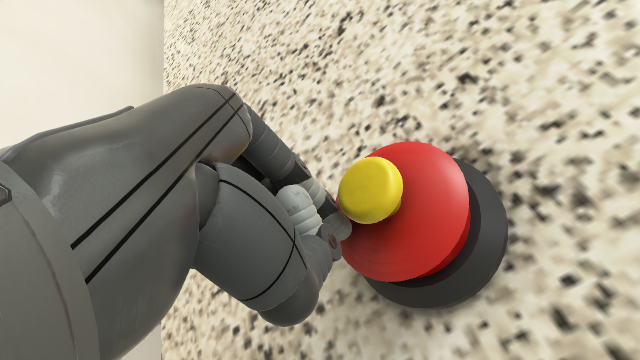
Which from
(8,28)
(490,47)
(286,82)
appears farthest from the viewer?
(8,28)

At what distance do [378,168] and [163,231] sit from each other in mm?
92

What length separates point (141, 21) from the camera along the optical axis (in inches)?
37.76

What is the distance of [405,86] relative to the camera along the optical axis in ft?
0.74

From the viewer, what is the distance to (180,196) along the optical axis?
6.6cm

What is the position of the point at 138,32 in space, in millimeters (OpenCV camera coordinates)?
(-477, -388, 909)

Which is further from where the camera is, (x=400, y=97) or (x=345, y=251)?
(x=400, y=97)

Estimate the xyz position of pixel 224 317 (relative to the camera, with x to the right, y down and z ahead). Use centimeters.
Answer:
(-6.8, 9.8, 24.5)

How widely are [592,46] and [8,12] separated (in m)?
0.83

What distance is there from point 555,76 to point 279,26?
0.899 ft

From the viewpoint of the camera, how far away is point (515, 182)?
0.533 feet

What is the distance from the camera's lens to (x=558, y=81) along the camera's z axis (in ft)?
0.55

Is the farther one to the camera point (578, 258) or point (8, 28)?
point (8, 28)

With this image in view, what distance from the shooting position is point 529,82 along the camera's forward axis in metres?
0.18

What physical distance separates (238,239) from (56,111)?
634 mm

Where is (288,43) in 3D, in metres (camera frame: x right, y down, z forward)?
(-0.031, -0.134, 0.340)

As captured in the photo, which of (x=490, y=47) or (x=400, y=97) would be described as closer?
(x=490, y=47)

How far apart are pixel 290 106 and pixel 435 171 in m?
0.18

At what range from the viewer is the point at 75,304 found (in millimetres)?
44

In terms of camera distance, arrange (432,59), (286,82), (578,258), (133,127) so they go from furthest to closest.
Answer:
(286,82) → (432,59) → (578,258) → (133,127)

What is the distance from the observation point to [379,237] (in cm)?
14.9

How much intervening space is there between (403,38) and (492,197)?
140 millimetres

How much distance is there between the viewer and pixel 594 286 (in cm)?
13.1
